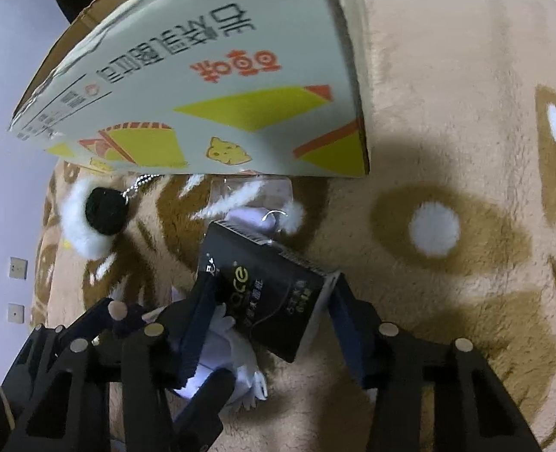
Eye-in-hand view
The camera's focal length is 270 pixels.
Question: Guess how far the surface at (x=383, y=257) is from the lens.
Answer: Roughly 12.1 cm

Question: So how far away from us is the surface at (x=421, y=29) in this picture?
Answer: Roughly 13.1 cm

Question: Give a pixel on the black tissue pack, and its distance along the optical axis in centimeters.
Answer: (x=268, y=295), 10.8 cm

